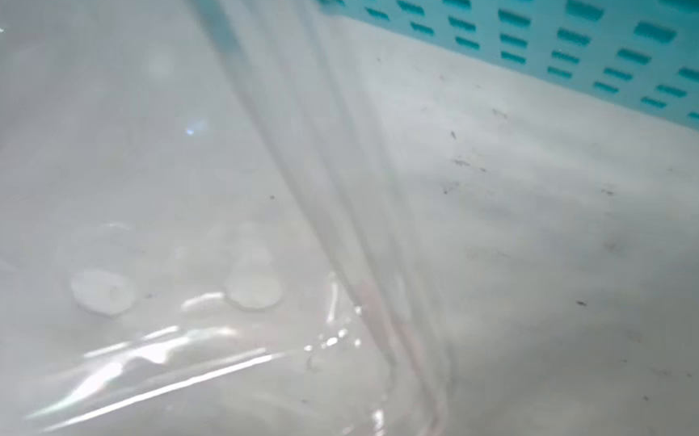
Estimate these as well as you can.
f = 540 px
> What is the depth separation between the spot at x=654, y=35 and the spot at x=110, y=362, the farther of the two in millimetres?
72 millimeters.
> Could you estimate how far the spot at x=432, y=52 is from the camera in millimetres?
145 millimeters.
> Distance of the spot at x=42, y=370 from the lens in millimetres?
153 millimeters.
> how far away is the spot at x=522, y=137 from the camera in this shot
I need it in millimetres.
136 millimeters.
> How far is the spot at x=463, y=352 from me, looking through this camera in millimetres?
131 millimeters.
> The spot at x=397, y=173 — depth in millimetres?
142 millimeters.
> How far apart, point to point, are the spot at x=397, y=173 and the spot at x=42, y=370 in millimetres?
102 millimeters.
